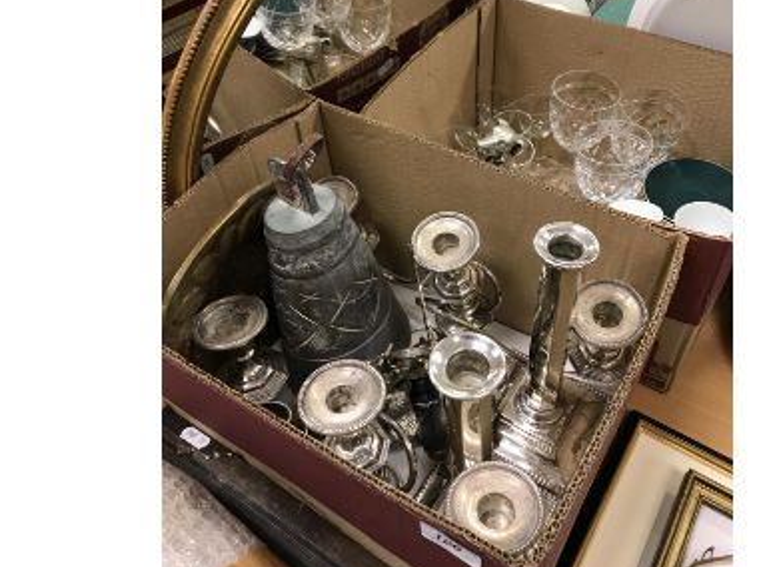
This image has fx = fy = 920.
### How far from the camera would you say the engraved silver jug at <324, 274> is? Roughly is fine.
Around 859 mm.

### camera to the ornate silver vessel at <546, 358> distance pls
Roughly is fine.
About 871 mm from the camera.

